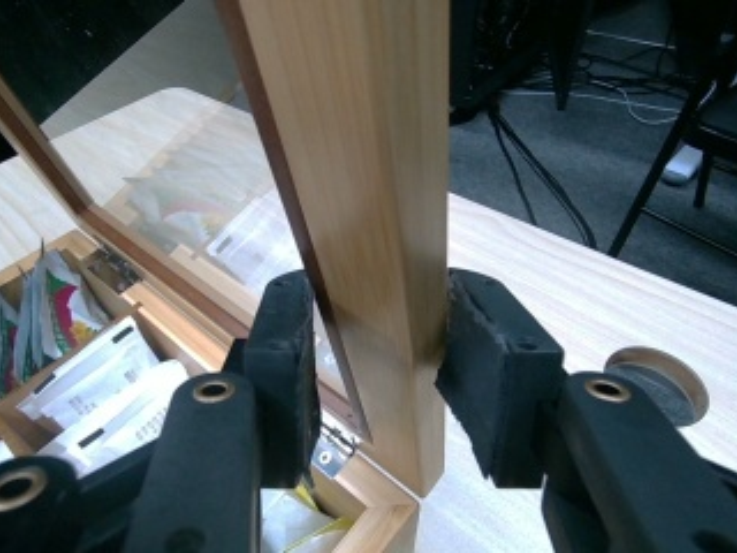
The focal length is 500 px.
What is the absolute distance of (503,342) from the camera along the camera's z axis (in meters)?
0.076

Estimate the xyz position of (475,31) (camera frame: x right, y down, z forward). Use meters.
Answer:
(0.321, -0.741, 1.527)

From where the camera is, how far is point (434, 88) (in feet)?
0.204

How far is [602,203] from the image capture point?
1410mm

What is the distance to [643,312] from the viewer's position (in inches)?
12.46

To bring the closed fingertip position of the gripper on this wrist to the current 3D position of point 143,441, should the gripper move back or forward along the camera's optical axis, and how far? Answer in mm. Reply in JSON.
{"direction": "forward", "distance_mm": 83}

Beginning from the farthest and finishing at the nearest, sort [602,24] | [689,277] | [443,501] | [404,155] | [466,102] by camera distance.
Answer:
[602,24], [466,102], [689,277], [443,501], [404,155]

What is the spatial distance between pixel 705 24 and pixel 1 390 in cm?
216.4

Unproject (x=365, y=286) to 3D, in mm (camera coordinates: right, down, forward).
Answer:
(-1, 2, 85)

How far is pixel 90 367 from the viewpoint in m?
0.206

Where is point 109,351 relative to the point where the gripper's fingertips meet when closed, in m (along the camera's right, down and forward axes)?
(-0.114, 0.026, 0.098)

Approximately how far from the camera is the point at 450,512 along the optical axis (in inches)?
9.16

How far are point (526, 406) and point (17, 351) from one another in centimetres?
21.0

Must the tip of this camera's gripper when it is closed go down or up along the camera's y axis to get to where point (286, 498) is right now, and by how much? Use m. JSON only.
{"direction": "down", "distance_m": 0.077}

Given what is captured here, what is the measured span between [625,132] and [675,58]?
1.493 feet

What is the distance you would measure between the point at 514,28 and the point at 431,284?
6.592 feet

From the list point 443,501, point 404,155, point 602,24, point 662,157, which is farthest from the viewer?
point 602,24

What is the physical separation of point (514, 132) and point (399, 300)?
1.744 meters

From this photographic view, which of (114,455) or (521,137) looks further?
(521,137)

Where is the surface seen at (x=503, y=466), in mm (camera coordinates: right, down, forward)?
(21, 29, 79)

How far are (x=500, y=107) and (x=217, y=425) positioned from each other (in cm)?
191.9

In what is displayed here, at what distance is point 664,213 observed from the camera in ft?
4.504

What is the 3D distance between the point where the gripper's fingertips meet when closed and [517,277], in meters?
0.245

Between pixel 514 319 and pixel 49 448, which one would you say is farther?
pixel 49 448

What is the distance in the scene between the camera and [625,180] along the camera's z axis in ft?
4.851

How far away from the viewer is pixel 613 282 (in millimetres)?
335
